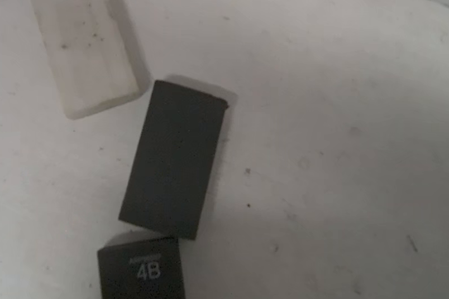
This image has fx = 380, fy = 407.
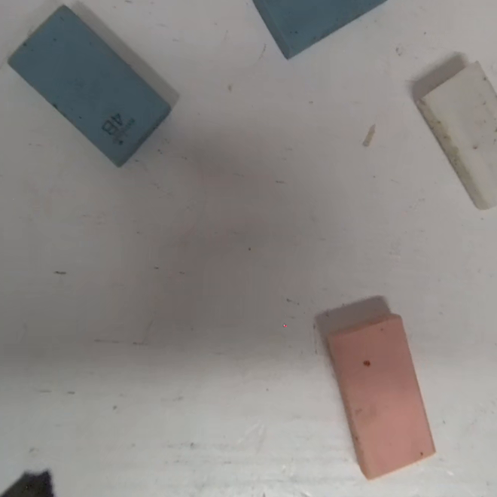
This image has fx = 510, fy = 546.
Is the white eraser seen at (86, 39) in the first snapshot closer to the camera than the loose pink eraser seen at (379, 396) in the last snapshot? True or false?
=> true
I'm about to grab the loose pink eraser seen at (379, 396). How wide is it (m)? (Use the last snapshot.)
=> 0.025 m
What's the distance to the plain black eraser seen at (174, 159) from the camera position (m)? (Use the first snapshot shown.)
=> 0.120 m
